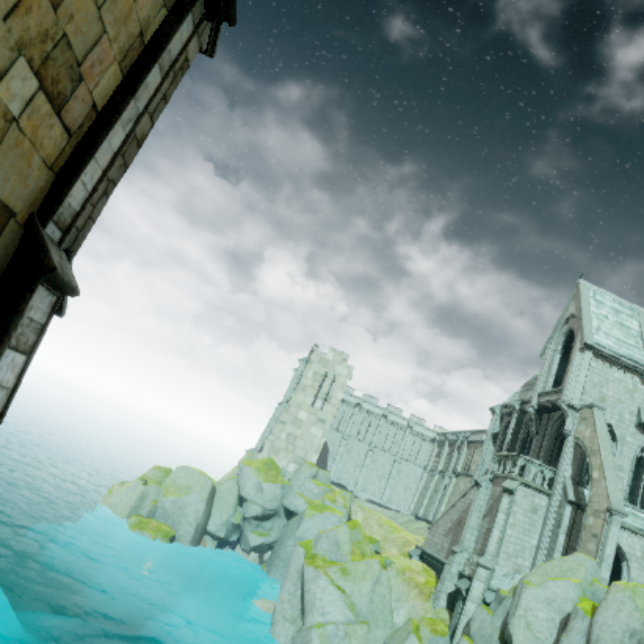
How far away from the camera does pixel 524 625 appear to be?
72.8ft

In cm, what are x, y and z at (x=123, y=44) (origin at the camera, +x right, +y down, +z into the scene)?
(-238, -334, 623)

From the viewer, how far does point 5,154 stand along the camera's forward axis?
5107mm

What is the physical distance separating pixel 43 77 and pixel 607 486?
95.3ft

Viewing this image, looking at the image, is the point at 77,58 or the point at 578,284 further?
the point at 578,284

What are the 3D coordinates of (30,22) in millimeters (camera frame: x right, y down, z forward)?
(-2625, -2713, 4731)

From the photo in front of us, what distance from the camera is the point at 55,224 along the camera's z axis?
624 cm

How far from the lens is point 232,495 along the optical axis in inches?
1834

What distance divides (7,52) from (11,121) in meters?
0.64

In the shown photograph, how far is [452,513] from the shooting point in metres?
36.1

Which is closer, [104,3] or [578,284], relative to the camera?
[104,3]

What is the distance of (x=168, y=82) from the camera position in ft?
25.1

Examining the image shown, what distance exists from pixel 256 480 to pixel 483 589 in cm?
2389

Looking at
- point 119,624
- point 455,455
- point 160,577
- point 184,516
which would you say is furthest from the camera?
point 455,455

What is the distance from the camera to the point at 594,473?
26.8 meters

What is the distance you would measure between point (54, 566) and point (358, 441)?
119ft

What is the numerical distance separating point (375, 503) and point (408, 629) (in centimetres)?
3663

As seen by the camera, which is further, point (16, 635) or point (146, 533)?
point (146, 533)

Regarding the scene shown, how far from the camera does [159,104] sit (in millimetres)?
7662

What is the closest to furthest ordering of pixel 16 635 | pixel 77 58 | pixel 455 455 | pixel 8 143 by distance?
1. pixel 8 143
2. pixel 77 58
3. pixel 16 635
4. pixel 455 455

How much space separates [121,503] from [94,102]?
43490 mm

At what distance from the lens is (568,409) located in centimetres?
3052

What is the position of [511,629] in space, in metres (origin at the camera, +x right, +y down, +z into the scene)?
(8.73, 14.04, 22.32)
